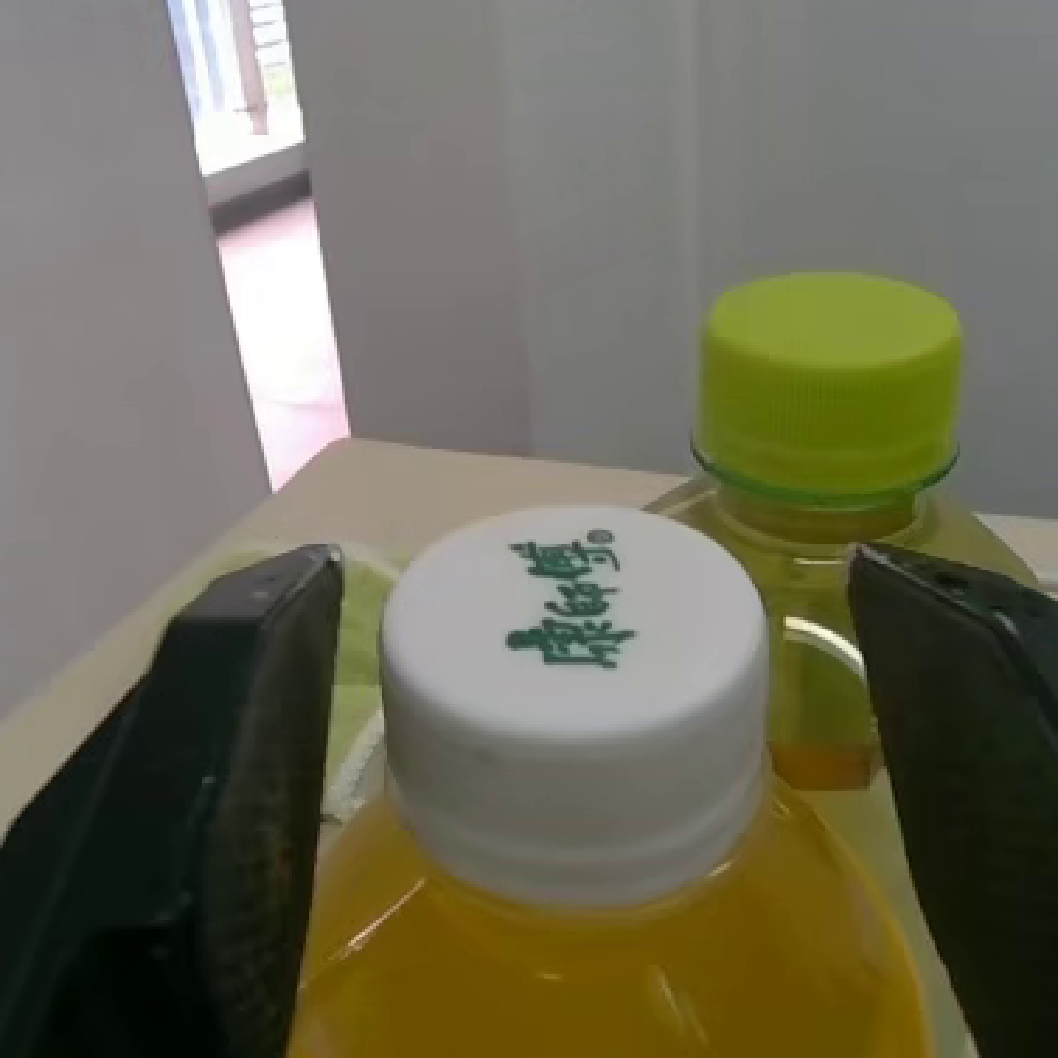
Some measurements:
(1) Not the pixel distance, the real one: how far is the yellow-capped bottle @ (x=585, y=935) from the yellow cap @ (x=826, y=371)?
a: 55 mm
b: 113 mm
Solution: a
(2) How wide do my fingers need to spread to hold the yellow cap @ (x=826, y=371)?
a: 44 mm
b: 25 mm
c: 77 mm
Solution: b
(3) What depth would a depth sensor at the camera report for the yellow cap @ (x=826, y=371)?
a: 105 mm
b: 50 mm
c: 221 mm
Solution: a
